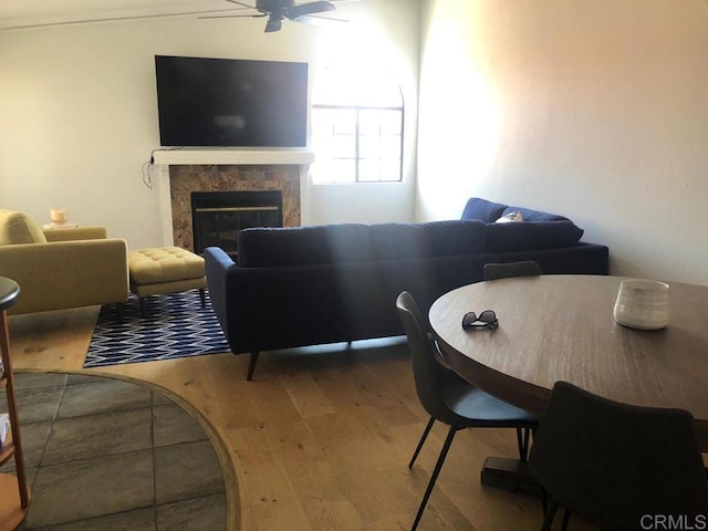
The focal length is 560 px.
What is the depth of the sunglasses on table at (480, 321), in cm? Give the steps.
Edge pixels: (461, 321), (498, 321)
Physical span ≈ 11.6 cm
Span in pixels = 498 - 461 = 37 px
Depth = focal length * physical span / span in pixels = 560 * 11.6 / 37 = 175.6 cm
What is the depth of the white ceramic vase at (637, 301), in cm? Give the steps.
Edge pixels: (614, 305), (669, 305)
Physical span ≈ 16.7 cm
Span in pixels = 669 - 614 = 55 px
Depth = focal length * physical span / span in pixels = 560 * 16.7 / 55 = 170.0 cm
